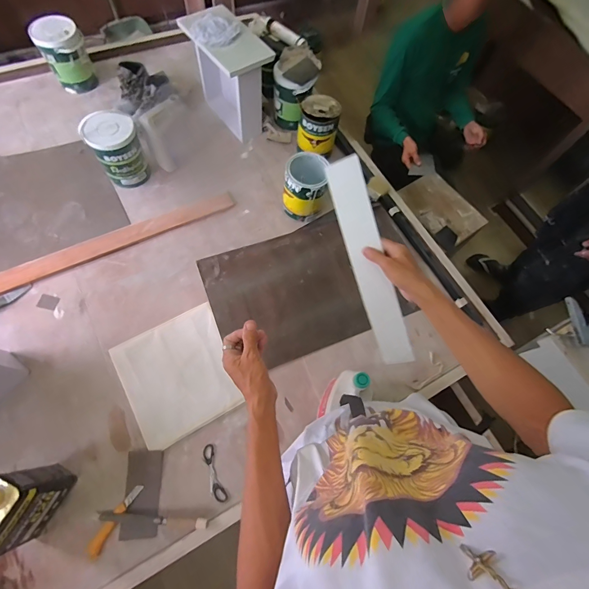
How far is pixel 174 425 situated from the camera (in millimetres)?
977

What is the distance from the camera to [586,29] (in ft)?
4.028

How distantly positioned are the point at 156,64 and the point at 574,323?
2040mm

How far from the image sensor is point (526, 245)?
1773 mm

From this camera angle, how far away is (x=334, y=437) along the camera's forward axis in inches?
19.03

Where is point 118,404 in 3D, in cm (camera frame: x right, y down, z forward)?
(-53.6, 33.5, 100.0)

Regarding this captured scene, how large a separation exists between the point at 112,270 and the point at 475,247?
174.7 centimetres

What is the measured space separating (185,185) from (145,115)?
0.280 metres

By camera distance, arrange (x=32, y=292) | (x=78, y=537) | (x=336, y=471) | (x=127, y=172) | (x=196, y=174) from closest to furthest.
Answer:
(x=336, y=471), (x=78, y=537), (x=32, y=292), (x=127, y=172), (x=196, y=174)

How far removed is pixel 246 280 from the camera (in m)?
1.135

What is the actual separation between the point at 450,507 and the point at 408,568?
0.213 feet

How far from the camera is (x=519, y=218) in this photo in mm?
1771

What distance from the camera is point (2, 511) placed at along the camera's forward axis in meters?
0.684

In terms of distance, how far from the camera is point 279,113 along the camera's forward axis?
144.2 cm

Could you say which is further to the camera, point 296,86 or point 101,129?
point 296,86

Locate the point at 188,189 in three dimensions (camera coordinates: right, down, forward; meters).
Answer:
(-0.452, -0.444, 1.396)

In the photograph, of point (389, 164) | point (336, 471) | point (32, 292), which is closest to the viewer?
point (336, 471)

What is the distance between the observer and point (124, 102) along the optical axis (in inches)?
56.25

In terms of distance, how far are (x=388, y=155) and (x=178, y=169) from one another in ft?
3.135

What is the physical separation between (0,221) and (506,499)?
63.96 inches

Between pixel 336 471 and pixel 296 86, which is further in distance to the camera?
pixel 296 86

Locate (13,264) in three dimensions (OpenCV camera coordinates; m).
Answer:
(-0.995, -0.106, 1.164)

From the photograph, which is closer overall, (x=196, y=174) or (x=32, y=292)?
(x=32, y=292)
